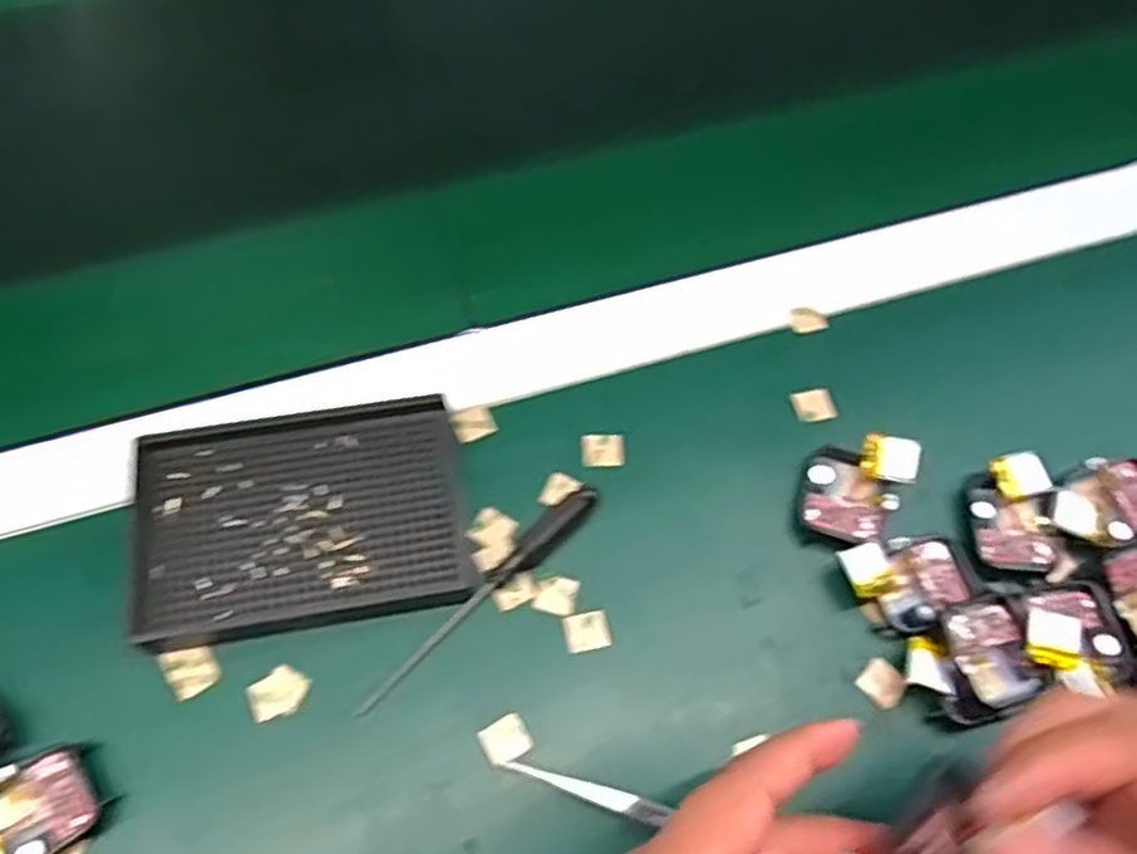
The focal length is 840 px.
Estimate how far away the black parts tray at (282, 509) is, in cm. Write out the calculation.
Edge pixels: (131, 548), (462, 502)
Actual size ~ 14.6 cm
Size in pixels = sqrt((462 - 131)**2 + (548 - 502)**2) = 334 px
Distance = focal length * actual size / size in pixels = 840 * 14.6 / 334 = 36.7 cm
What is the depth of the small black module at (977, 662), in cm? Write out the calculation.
Edge pixels: (908, 684), (1017, 614)
Actual size ~ 5.2 cm
Size in pixels = sqrt((1017 - 908)**2 + (684 - 614)**2) = 130 px
Distance = focal length * actual size / size in pixels = 840 * 5.2 / 130 = 33.6 cm
